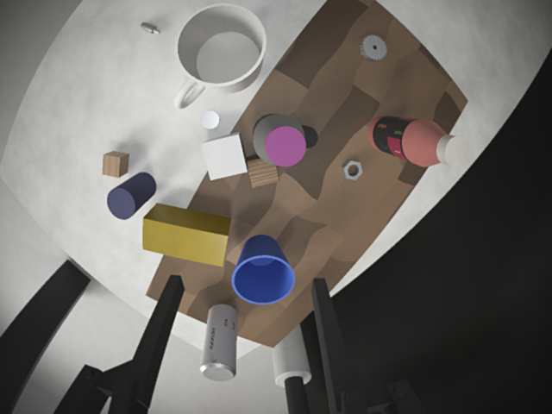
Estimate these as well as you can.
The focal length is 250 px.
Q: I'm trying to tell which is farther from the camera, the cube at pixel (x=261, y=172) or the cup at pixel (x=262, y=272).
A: cup
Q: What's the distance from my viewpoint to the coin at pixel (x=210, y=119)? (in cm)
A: 29.9
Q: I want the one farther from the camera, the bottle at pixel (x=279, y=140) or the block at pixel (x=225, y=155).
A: block
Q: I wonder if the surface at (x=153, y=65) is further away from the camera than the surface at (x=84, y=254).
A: No.
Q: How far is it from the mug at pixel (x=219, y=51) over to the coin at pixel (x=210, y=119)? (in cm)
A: 9.1
